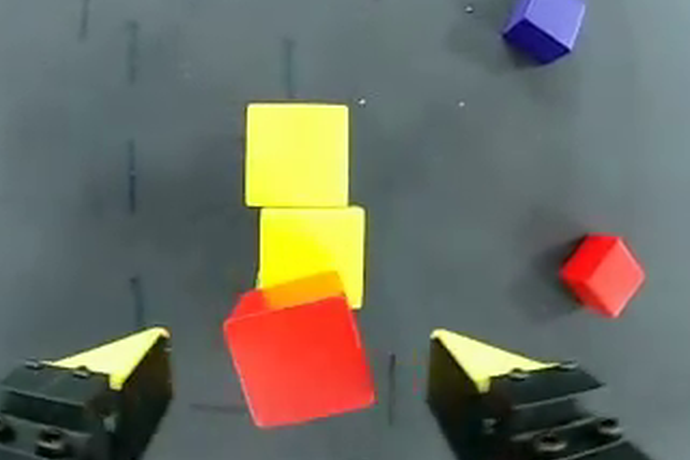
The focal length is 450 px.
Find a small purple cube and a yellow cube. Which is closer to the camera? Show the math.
Small purple cube: pixel (544, 24), depth ≈ 18.6 cm
Yellow cube: pixel (297, 142), depth ≈ 13.1 cm
Depths: 13.1 < 18.6
Closer: yellow cube
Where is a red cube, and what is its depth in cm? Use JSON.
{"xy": [302, 364], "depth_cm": 10.0}
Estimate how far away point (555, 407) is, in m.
0.063
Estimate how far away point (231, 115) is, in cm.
22.1
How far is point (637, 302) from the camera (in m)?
0.205
